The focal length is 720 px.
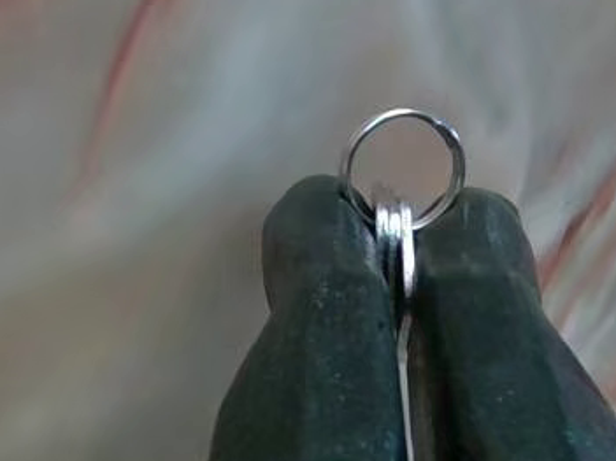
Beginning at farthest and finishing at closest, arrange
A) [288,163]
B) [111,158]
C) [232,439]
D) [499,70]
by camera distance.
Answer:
[499,70]
[288,163]
[111,158]
[232,439]

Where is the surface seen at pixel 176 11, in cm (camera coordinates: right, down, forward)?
(-1.8, -3.1, 9.8)

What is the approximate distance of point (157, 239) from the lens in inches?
4.44

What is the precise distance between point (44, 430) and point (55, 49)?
0.200 ft

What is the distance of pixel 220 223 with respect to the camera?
0.119 m

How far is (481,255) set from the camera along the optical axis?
0.081m

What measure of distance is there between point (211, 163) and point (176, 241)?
14mm

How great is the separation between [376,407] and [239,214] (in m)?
0.066

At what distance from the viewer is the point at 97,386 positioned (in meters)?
0.118

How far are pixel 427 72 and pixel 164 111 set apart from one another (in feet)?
0.188

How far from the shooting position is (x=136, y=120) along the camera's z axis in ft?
0.333

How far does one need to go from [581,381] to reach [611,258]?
0.197m

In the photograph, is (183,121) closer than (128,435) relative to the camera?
Yes

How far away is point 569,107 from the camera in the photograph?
0.585 ft

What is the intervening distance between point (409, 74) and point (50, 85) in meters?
0.068

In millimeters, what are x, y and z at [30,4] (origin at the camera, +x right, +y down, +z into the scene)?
(-33, -27, 86)

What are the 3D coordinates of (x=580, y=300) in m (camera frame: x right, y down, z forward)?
(0.094, 0.024, 0.239)

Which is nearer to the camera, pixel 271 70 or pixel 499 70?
pixel 271 70

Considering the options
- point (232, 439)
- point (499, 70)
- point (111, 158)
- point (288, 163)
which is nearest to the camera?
point (232, 439)

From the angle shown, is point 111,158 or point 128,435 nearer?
point 111,158

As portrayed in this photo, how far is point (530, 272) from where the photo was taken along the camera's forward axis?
0.084 m

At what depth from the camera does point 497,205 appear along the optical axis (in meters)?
0.098

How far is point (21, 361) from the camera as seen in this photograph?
10.8 centimetres
